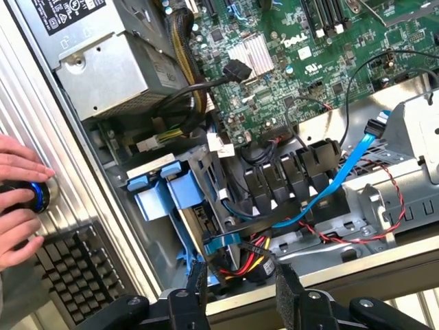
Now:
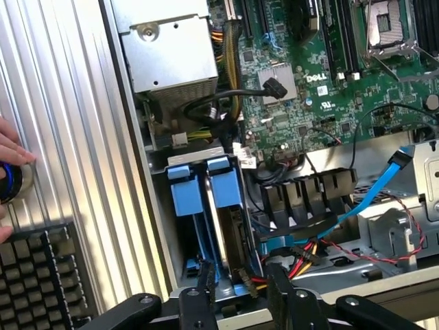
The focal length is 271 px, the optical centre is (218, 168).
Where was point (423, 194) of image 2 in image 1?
[422, 156]
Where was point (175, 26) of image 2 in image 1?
[98, 49]
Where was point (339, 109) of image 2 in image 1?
[327, 70]
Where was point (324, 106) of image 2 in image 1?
[309, 69]
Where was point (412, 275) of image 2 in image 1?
[387, 253]
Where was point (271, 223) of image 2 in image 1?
[253, 208]
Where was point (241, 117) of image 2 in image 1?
[211, 107]
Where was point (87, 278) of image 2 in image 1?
[120, 265]
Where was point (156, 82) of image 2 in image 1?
[95, 107]
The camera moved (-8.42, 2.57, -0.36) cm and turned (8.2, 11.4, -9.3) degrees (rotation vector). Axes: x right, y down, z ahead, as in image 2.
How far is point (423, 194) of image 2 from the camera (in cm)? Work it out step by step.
Match in image 1: (422, 156)
Lens distortion: small
Corrected for the turn = (422, 156) rotated by (-8.2, -11.4, 9.3) degrees = (346, 220)
Disparity in x = 346 - 423 = -77 px
Pixels from centre = 346 - 218 = 128 px
Depth = (focal length * move right - pixels from centre * move ahead) / disparity = (271 * (-8.42) - 128 * (-0.36)) / (-77) = (-2281.82 - (-46.08)) / (-77) = -2235.74 / (-77) = 29.0 cm
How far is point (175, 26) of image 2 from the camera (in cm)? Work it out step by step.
Match in image 1: (98, 49)
Lens distortion: small
Corrected for the turn = (98, 49) rotated by (-8.2, -11.4, 9.3) degrees = (56, 60)
Disparity in x = 56 - 175 = -119 px
Pixels from centre = 56 - 218 = -162 px
Depth = (focal length * move right - pixels from centre * move ahead) / disparity = (271 * (-8.42) - (-162) * (-0.36)) / (-119) = (-2281.82 - 58.32) / (-119) = -2340.14 / (-119) = 19.7 cm
